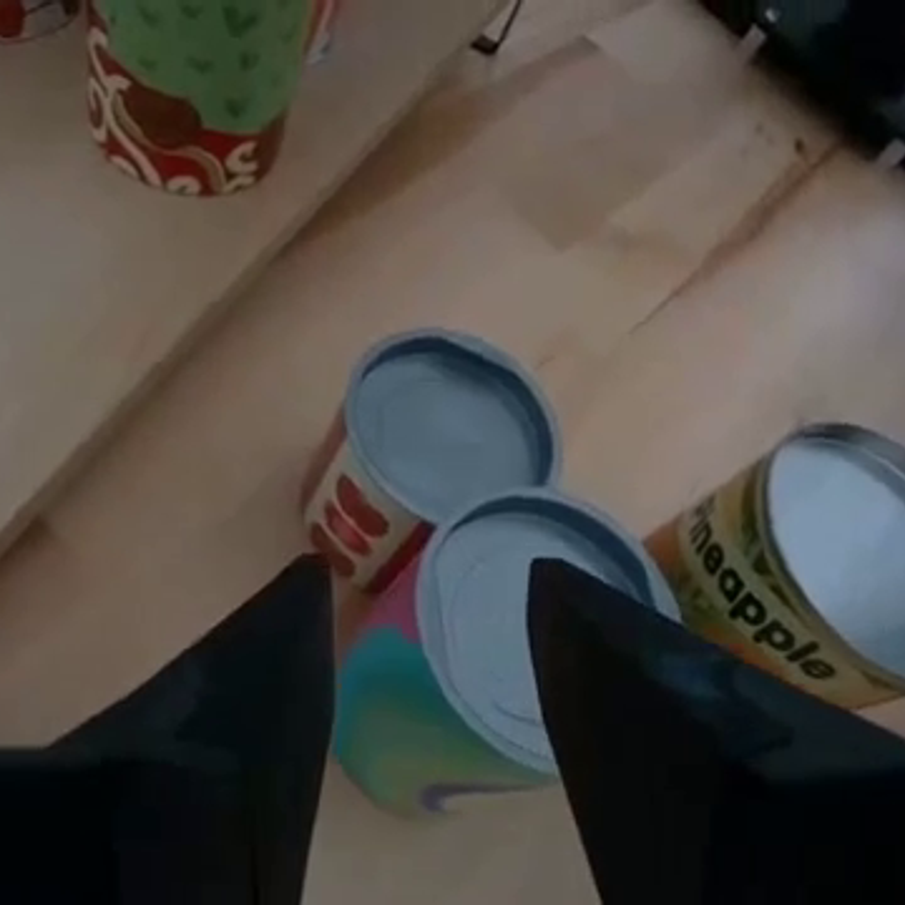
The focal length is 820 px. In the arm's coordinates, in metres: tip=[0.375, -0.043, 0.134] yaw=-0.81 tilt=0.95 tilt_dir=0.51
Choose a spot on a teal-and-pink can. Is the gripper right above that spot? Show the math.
Teal-and-pink can: at (443, 745)
Spot straight below the gripper: (239, 786)
Offset right in the image: about 0.030 m
Offset up in the image: about -0.001 m
Image right, in the arm's axes = (cos(yaw), sin(yaw)) = (cos(-0.81), sin(-0.81)) = (0.689, -0.724)
Image up, in the arm's axes = (-sin(yaw), cos(yaw)) = (0.724, 0.689)
Move = offset right * image right + offset up * image up = 0.030 * (0.689, -0.724) + (-0.001) * (0.724, 0.689) = (0.020, -0.022) m
New position = tip + move = (0.375, -0.043) + (0.020, -0.022) = (0.395, -0.065) m
Length of the move = sqrt(0.020^2 + (-0.022)^2) = 0.030 m
Lined up (within 0.02 m)? 0.030 >= 0.02, so no
